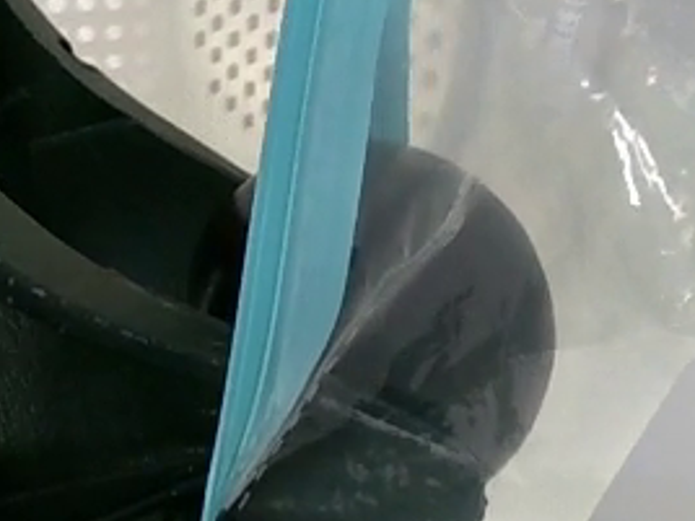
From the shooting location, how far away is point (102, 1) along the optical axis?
0.406 meters

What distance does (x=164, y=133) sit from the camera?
0.188m

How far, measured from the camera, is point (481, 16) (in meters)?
0.288

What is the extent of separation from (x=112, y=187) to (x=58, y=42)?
0.028 metres

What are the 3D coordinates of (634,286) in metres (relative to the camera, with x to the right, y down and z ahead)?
(0.074, 0.008, 0.278)

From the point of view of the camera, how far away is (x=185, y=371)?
0.416 feet

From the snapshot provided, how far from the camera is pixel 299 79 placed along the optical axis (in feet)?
0.402

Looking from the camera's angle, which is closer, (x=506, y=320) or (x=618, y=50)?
(x=506, y=320)

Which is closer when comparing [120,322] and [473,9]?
[120,322]

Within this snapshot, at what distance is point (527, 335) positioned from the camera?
159mm

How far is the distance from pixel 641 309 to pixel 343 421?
15.6 cm

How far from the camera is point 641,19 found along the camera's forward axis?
0.274m

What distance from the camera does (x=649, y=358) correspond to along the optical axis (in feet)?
0.913

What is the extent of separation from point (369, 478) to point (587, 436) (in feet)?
0.510

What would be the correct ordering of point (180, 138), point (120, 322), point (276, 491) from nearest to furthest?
1. point (120, 322)
2. point (276, 491)
3. point (180, 138)

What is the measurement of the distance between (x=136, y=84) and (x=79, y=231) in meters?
0.247

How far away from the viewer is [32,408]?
0.129m

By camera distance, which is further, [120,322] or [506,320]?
[506,320]

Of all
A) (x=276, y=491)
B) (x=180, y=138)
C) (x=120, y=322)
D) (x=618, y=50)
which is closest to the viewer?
(x=120, y=322)

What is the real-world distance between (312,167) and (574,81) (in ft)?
0.564

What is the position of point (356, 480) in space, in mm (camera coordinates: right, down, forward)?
(1, 32, 144)

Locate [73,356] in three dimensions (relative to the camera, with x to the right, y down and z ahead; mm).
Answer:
(-35, 12, 128)

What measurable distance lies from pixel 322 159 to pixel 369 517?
0.054 meters
